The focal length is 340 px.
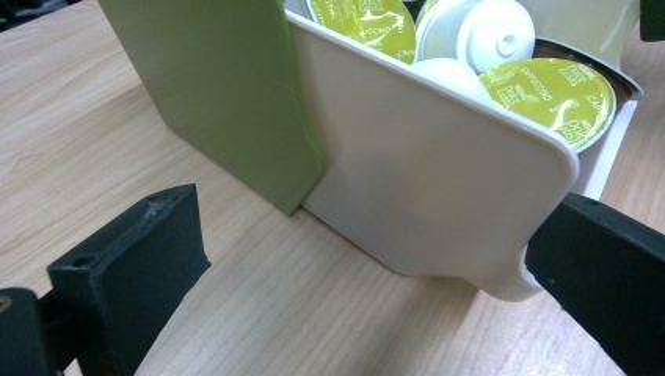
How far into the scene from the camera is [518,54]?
0.538 feet

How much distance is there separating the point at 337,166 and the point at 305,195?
0.033 meters

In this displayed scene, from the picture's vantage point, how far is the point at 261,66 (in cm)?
11.1

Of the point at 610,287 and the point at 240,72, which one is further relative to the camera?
the point at 240,72

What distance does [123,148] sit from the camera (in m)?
0.227

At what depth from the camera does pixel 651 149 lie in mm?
214

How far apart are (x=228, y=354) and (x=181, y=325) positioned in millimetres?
27

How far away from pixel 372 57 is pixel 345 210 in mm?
86

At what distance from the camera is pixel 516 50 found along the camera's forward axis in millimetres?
164

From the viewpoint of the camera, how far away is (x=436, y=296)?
6.38 inches

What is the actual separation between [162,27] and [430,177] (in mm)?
125

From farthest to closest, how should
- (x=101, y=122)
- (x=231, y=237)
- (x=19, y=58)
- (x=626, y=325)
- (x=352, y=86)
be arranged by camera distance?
1. (x=19, y=58)
2. (x=101, y=122)
3. (x=231, y=237)
4. (x=352, y=86)
5. (x=626, y=325)

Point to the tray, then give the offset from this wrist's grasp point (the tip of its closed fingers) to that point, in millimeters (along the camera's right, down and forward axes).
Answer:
[438,171], offset (18, -12, -26)

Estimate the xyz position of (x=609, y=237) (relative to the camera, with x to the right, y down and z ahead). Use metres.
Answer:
(0.053, 0.009, 0.065)

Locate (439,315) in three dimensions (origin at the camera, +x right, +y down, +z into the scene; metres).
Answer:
(0.050, 0.059, 0.157)

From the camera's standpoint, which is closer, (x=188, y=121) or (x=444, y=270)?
(x=444, y=270)

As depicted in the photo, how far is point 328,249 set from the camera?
0.178m

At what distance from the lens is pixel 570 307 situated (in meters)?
0.075
